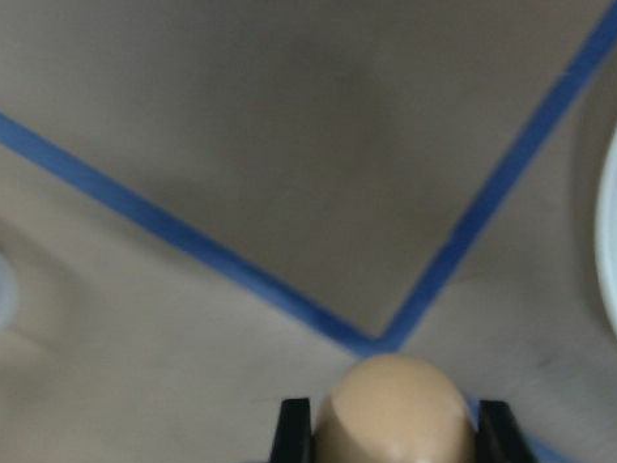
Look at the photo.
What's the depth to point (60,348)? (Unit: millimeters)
237 millimeters
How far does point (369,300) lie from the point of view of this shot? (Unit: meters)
0.232 meters
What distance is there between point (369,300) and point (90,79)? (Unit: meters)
0.129 meters
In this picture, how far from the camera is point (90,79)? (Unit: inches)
8.6 inches
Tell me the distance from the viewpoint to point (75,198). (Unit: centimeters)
22.7 centimeters
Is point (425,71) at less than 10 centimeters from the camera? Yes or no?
no
